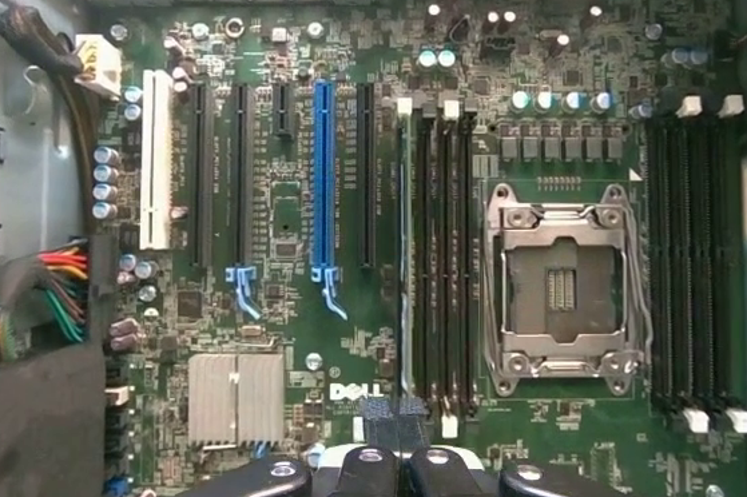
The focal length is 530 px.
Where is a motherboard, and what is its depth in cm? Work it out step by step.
Location: (410, 198)
Edge pixels: (120, 265), (734, 249)
Span in the image = sqrt((734 - 120)^2 + (265 - 249)^2) = 614 px
Real span: about 30.1 cm
Distance = focal length * real span / span in the image = 530 * 30.1 / 614 = 26.0 cm
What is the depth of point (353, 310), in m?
0.260
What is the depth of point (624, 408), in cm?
25.7
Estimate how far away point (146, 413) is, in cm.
25.8
